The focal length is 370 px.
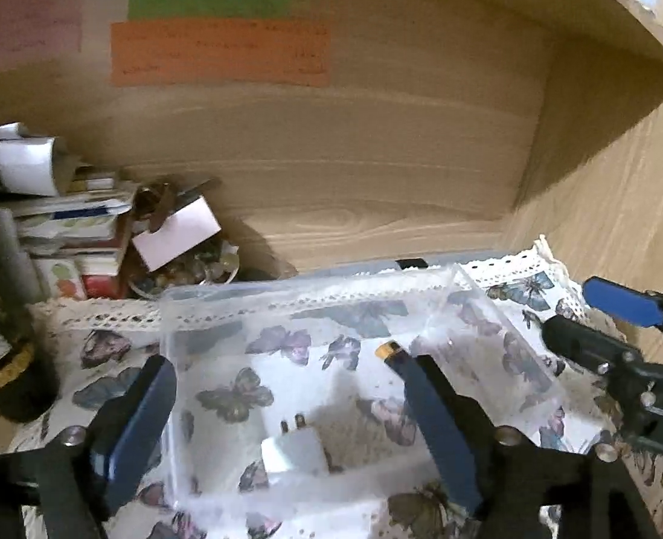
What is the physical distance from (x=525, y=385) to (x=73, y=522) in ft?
0.955

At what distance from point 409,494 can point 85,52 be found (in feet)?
1.448

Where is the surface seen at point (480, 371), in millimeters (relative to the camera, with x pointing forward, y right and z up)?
(305, 135, -90)

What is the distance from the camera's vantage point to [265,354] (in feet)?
1.018

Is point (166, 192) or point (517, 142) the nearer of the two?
point (166, 192)

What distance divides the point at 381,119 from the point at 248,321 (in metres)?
0.253

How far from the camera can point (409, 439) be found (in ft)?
0.855

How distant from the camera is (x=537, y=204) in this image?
0.472 metres

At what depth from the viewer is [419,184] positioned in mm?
445

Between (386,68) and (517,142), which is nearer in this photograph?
(386,68)

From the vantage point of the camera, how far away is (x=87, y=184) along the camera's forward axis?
25.9 cm

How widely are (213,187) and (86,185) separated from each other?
13.2 cm

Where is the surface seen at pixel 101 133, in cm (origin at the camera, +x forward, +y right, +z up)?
(28.1, -21.1, 12.8)

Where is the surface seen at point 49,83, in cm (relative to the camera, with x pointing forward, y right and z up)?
(23.1, -24.9, 17.0)

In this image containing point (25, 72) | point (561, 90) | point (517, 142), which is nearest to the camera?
point (25, 72)

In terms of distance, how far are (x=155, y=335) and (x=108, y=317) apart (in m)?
0.044

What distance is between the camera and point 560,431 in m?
0.276

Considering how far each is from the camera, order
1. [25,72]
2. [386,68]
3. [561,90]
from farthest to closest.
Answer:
[561,90]
[386,68]
[25,72]

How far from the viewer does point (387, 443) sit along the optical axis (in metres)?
0.256

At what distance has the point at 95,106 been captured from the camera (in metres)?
0.264

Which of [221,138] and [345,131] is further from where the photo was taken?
[345,131]

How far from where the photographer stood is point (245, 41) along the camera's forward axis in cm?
28.4

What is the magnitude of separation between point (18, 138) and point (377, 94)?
33.1 cm
